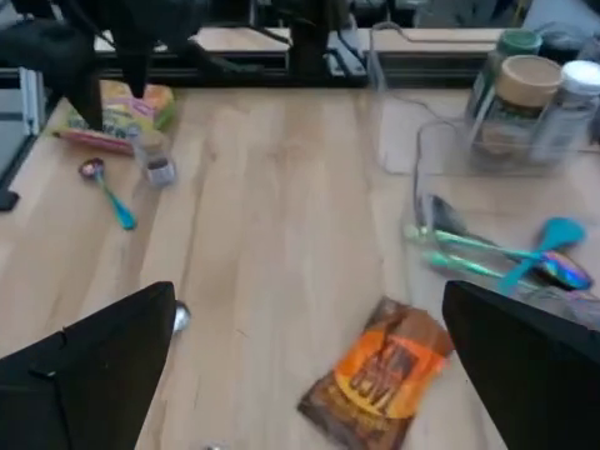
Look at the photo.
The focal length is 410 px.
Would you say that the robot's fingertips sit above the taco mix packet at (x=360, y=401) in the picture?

yes

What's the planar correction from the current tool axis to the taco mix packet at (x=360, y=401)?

5.7 centimeters to the right, 17.2 centimeters down

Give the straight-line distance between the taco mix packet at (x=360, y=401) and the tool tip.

22.9 centimeters

